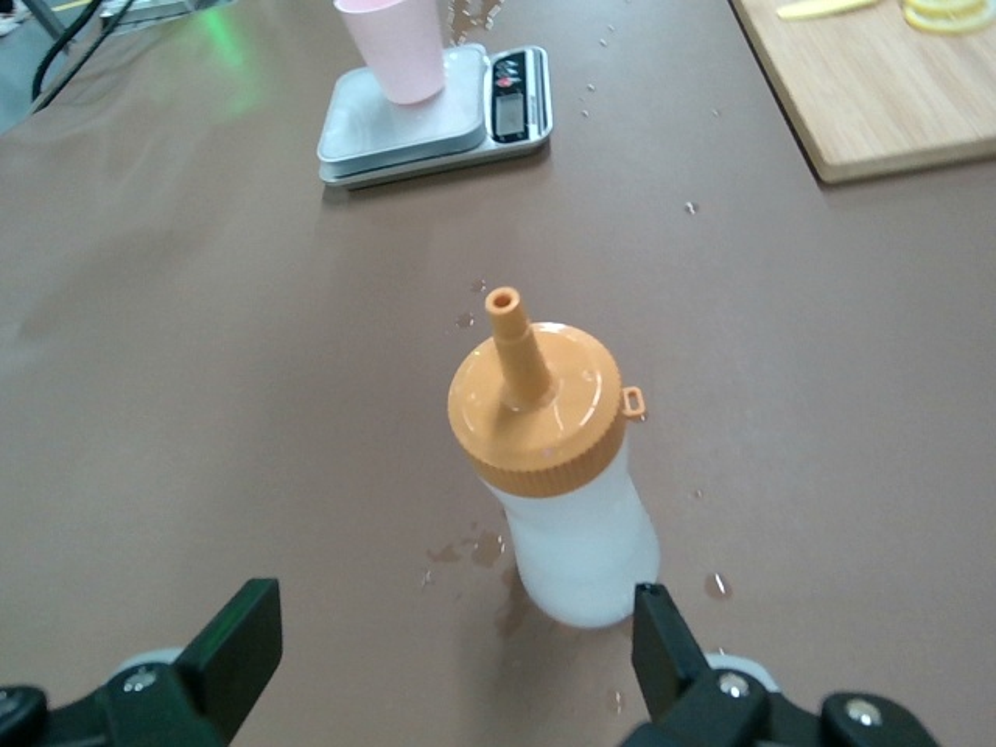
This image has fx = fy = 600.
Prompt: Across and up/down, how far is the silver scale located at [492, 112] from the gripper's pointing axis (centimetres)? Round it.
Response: To center the silver scale located at [492, 112] on the tool axis, the gripper moves 1 cm right and 24 cm up.

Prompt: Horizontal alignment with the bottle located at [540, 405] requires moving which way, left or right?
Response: Easy: right.

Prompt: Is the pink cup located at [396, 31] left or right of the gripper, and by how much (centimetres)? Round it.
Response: 7 cm left to line up with the pink cup located at [396, 31].

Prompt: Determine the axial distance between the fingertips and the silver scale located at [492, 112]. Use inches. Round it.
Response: Close to 15 in.

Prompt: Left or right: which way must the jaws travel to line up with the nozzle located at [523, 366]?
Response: right

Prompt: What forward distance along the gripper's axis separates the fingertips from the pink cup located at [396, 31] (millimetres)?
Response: Close to 329 mm.

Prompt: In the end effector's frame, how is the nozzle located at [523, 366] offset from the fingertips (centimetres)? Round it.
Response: Measured from the fingertips in the tool frame, the nozzle located at [523, 366] lies 2 cm right, 6 cm up and 1 cm forward.

